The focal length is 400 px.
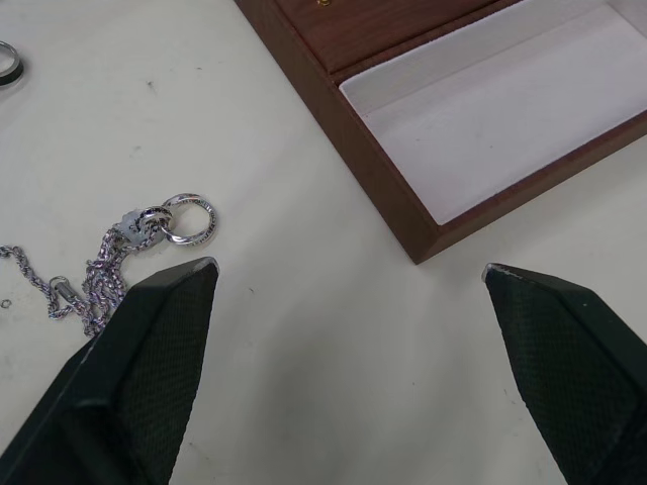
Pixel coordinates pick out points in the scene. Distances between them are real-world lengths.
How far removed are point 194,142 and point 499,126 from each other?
120 mm

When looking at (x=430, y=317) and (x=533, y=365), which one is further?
(x=430, y=317)

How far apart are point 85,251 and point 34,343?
0.109 ft

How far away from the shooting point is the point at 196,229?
0.141 meters

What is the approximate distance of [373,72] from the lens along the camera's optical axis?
135 millimetres

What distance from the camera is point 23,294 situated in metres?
0.133

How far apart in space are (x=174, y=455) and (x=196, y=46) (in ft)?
0.537

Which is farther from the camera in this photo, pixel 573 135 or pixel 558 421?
pixel 573 135

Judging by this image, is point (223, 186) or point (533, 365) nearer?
point (533, 365)

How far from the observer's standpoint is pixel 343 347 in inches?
5.05

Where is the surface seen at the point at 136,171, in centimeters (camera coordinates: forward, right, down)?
(15.0, -7.2, -2.7)

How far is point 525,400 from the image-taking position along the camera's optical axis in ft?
0.277

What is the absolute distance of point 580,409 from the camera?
6.8 centimetres

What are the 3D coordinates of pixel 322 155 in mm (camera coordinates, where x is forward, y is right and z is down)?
(154, 0, -34)

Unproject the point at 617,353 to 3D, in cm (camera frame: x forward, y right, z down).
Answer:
(6.2, 4.7, 1.8)

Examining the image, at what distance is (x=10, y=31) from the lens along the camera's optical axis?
174 mm

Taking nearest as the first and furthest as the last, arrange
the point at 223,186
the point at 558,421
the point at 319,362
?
the point at 558,421 → the point at 319,362 → the point at 223,186

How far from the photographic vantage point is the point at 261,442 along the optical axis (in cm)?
11.7

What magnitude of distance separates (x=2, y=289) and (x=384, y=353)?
0.431ft

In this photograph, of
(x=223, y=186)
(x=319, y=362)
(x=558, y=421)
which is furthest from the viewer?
(x=223, y=186)

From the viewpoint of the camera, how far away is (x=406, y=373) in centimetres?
12.5

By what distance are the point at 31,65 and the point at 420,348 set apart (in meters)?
0.196

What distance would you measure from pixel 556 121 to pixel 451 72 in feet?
0.151
